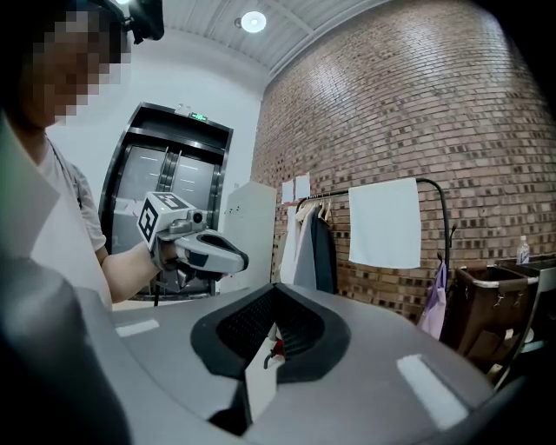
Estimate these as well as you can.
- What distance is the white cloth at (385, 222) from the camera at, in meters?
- 0.62 meters
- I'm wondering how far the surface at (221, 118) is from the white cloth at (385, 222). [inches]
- 131 inches
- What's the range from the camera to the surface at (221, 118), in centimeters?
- 230 centimeters
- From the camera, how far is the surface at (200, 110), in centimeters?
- 201 centimeters
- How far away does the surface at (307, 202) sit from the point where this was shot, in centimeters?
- 117 centimeters
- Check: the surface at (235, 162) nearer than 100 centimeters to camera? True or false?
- false
